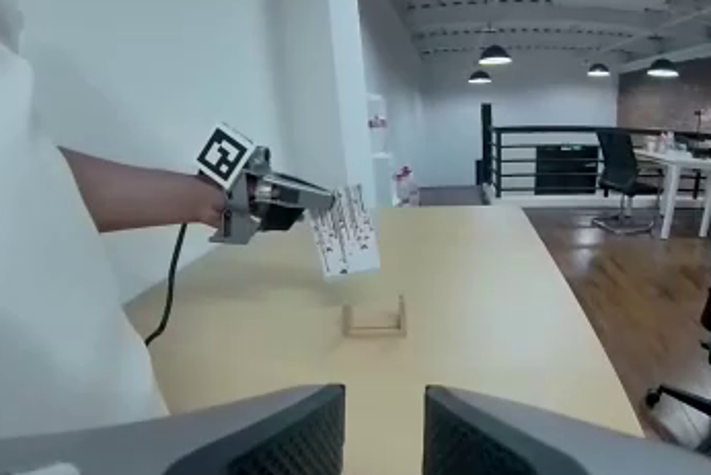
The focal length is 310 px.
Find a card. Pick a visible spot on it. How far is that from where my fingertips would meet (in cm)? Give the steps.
Where the fingertips would meet: pixel (367, 384), depth: about 10.7 cm
Card: pixel (346, 231), depth: about 44.0 cm
Ahead = object depth - fingertip depth = 44.0 - 10.7 = 33.3 cm
Right of the fingertips: about -5.0 cm
Down from the fingertips: about -6.2 cm
Total distance = sqrt(ahead^2 + right^2 + down^2) = sqrt(33.3^2 + (-5.0)^2 + (-6.2)^2) = 34.2 cm
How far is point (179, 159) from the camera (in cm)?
81.5
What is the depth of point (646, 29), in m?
3.443
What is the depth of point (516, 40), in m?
4.600
